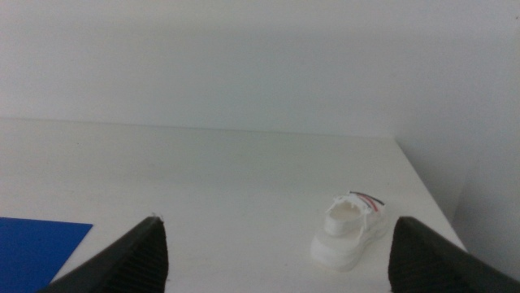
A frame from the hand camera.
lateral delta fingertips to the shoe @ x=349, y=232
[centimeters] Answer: The arm's lateral step to align the jaws with the shoe @ x=349, y=232 is 8.2 centimeters to the right.
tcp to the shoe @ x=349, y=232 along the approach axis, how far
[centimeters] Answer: In the gripper's forward direction, the gap from the tips to the shoe @ x=349, y=232 measures 21.0 centimeters.
